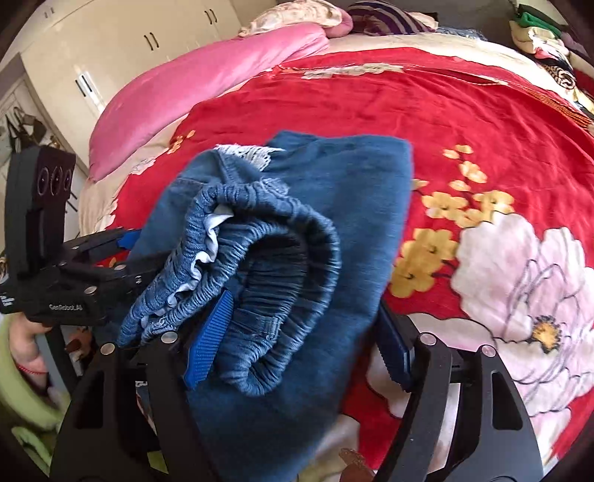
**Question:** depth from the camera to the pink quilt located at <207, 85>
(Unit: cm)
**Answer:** 56.1 cm from the camera.

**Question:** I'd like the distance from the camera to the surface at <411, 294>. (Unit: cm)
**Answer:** 9.8 cm.

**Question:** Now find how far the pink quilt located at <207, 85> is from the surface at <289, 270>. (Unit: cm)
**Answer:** I'd say 73.8 cm.

